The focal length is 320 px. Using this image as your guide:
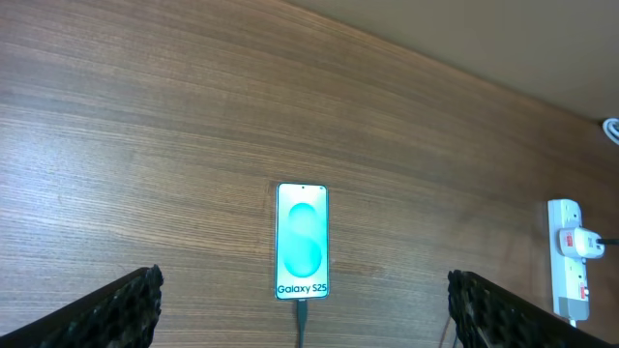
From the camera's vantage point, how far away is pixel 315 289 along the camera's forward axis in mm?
398

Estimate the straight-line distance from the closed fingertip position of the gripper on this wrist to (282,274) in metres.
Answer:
0.308

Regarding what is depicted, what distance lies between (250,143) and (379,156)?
19.5 cm

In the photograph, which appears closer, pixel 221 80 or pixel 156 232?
pixel 156 232

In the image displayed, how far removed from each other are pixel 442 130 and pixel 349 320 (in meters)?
0.339

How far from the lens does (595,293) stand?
0.576 meters

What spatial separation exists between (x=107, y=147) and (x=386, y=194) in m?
0.367

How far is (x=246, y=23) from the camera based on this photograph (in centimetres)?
44.7

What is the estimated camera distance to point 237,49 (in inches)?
17.09

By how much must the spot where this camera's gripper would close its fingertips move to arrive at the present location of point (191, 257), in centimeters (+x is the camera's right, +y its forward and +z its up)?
(-13.6, 26.6, -6.2)

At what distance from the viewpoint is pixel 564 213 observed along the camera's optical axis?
21.92 inches

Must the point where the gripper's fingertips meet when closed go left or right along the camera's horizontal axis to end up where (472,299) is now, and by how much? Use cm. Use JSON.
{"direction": "right", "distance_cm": 4.7}

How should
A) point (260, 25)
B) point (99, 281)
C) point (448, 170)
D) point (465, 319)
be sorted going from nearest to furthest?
1. point (465, 319)
2. point (99, 281)
3. point (260, 25)
4. point (448, 170)

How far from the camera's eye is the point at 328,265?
414mm

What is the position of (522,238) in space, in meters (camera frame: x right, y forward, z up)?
(0.371, 0.542, -0.111)

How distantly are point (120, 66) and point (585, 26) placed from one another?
64.6 centimetres

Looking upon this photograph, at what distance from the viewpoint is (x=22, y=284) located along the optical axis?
30.5 centimetres

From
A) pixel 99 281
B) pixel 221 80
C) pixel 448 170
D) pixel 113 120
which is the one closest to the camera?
pixel 99 281

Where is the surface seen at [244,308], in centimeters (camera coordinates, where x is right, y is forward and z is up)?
(-7.8, 36.8, -15.8)

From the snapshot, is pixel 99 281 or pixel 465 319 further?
pixel 99 281

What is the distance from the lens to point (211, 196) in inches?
15.06

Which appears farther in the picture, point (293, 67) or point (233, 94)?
point (293, 67)

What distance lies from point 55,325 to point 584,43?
0.682 meters

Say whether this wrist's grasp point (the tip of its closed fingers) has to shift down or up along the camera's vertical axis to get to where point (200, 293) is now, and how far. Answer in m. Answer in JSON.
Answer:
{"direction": "down", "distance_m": 0.102}

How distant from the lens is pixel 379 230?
45.1 cm

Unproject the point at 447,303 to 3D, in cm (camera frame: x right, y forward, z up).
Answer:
(20.5, 46.5, -19.1)

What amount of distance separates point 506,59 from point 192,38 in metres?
0.515
